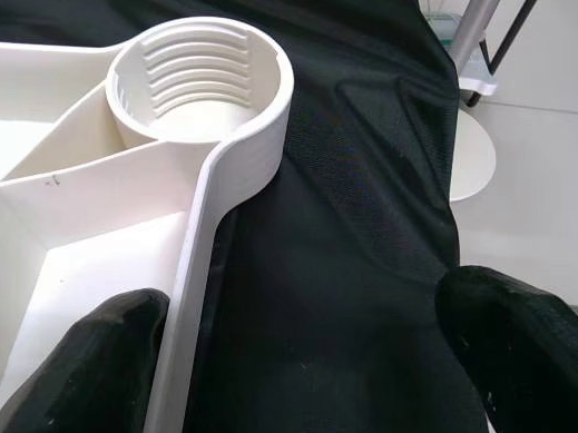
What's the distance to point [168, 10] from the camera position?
about 0.207m
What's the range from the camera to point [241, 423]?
about 0.114m
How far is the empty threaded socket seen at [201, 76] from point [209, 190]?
about 0.057m
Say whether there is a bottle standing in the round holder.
No, it's empty.
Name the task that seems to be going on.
Handling a white compartmented plastic tray
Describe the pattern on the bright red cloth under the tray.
The cloth is black, not red, and looks plain.
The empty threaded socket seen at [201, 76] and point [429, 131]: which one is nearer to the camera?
the empty threaded socket seen at [201, 76]
